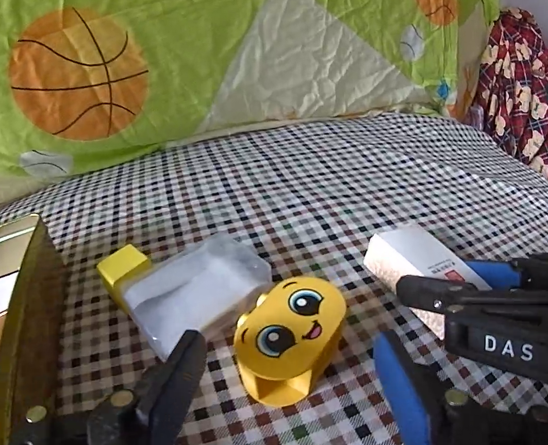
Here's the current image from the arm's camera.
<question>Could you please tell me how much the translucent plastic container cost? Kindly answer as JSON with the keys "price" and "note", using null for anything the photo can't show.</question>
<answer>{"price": null, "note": "The price can't be told from the photo."}</answer>
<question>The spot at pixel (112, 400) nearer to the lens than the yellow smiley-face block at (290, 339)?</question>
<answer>Yep.</answer>
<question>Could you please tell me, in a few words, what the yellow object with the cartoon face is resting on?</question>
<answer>A checkered cloth</answer>
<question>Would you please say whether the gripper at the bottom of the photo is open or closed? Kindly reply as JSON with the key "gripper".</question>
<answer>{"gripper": "open"}</answer>
